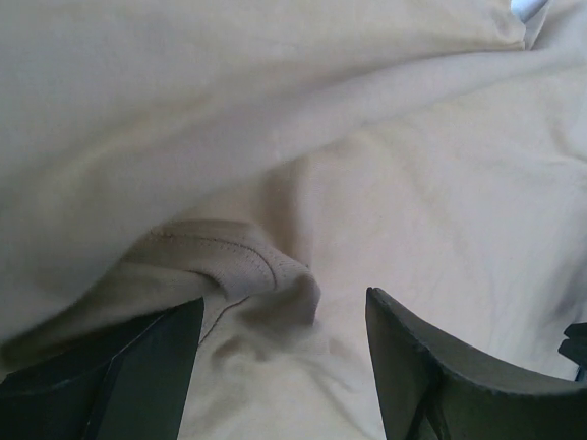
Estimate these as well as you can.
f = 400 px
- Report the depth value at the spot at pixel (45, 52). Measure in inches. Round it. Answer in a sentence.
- The estimated depth of the spot at pixel (45, 52) from the camera is 4 in.
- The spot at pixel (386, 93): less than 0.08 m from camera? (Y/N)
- N
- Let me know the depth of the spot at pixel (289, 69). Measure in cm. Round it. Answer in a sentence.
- Measured from the camera, the spot at pixel (289, 69) is 14 cm away.
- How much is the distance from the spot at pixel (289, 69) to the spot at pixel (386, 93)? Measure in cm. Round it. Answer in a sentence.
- The Euclidean distance from the spot at pixel (289, 69) to the spot at pixel (386, 93) measures 5 cm.
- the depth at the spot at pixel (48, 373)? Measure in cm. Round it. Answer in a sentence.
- The spot at pixel (48, 373) sits 7 cm from the camera.
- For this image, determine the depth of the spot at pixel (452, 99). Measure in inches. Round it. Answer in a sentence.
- From the viewpoint of this photo, the spot at pixel (452, 99) is 8 in away.
